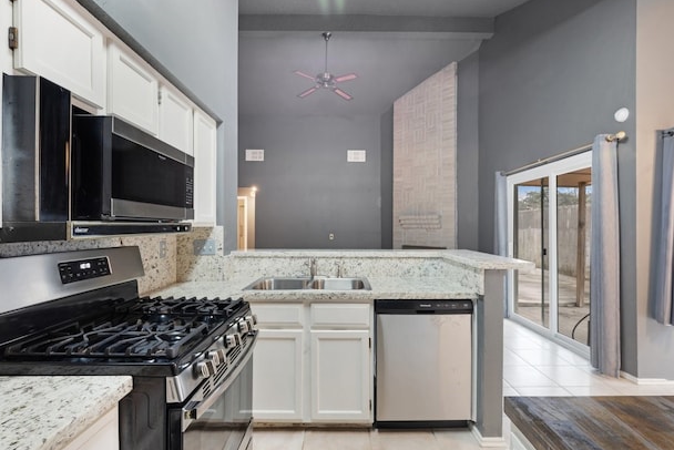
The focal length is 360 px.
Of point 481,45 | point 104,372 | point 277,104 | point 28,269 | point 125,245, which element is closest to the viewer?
point 104,372

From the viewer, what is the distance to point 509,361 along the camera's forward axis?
3.57m

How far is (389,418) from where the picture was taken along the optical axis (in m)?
2.29

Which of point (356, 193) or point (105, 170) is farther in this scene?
point (356, 193)

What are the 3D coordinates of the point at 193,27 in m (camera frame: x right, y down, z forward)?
(-0.87, -1.20, 2.22)

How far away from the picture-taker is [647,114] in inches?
121

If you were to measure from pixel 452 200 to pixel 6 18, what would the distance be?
569cm

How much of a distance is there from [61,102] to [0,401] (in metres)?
0.81

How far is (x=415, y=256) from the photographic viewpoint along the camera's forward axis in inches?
115

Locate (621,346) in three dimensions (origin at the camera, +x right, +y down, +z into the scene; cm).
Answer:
(249, 106, 319)

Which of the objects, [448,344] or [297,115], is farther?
[297,115]

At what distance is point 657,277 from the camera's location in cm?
298

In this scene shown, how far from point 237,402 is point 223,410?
209 millimetres

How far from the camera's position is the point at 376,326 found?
2288mm

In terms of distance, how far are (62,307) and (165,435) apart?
0.69 meters

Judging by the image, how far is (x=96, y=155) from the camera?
1217 millimetres

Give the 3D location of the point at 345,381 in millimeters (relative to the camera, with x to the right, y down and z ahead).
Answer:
(53, 983, 2282)

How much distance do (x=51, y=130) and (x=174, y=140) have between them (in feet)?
3.24

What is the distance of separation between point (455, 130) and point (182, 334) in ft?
18.3

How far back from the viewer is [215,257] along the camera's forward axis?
2.74m

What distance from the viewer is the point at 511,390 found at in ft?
9.60

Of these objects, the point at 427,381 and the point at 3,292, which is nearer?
the point at 3,292

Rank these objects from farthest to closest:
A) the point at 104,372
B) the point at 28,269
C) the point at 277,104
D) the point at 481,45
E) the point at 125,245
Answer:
the point at 277,104 → the point at 481,45 → the point at 125,245 → the point at 28,269 → the point at 104,372
